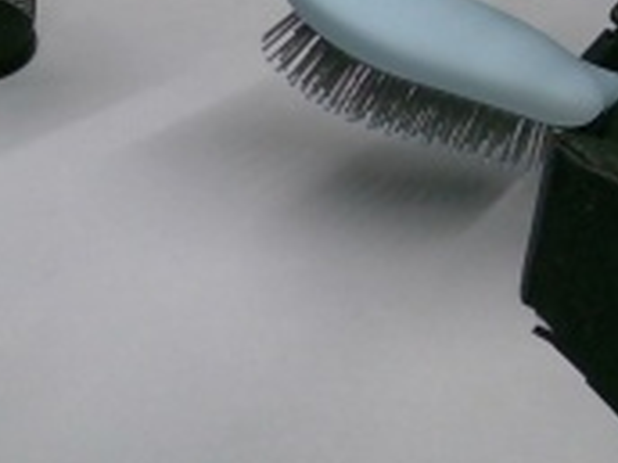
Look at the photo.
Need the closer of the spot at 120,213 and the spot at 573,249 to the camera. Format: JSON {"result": "spot at 573,249"}
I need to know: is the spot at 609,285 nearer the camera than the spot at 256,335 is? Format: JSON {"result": true}
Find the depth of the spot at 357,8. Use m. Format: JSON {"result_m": 0.260}
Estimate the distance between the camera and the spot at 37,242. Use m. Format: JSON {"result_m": 0.245}
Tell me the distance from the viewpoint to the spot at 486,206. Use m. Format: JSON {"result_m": 0.325}
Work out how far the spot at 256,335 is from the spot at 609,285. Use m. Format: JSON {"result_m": 0.154}
